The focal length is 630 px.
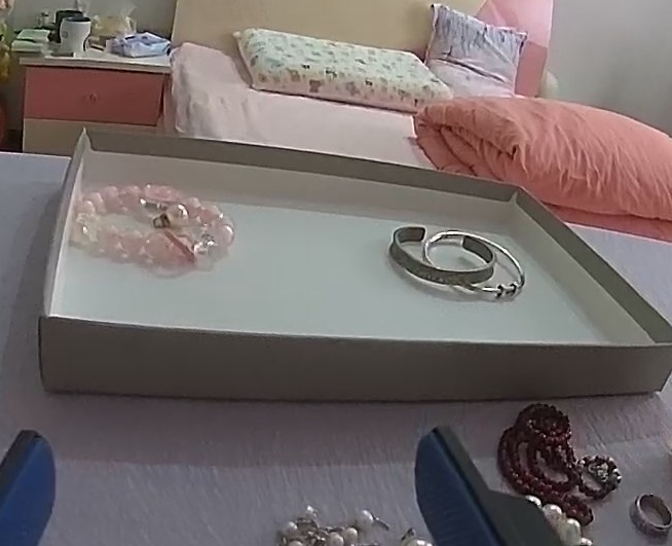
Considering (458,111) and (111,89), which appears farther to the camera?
(111,89)

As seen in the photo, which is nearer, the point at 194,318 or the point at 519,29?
the point at 194,318

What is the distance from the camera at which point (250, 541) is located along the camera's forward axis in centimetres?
18.7

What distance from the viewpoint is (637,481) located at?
10.22 inches

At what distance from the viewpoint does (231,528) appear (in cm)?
19.0

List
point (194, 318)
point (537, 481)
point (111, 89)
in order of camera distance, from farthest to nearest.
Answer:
point (111, 89), point (194, 318), point (537, 481)

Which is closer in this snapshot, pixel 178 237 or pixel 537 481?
pixel 537 481

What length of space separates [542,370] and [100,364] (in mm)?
192

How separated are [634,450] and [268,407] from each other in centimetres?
18.2

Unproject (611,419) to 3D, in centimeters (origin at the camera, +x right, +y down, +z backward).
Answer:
(14.4, 7.3, -29.8)

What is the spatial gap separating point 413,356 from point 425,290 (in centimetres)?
11.5

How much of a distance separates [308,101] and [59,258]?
158.0cm

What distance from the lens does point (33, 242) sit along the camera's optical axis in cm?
30.2

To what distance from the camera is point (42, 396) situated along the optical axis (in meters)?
0.214

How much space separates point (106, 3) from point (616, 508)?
2168 millimetres

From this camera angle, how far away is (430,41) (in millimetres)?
2230

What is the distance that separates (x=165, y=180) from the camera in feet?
1.259

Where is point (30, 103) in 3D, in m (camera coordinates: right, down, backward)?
(-0.913, -0.526, -1.711)

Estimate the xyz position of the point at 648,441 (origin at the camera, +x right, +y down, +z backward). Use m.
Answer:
(0.163, 0.084, -0.288)

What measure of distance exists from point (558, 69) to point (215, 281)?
2.678 meters

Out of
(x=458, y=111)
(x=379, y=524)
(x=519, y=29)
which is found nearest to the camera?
(x=379, y=524)

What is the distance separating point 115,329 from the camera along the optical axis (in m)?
0.209

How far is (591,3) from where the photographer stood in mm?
2478
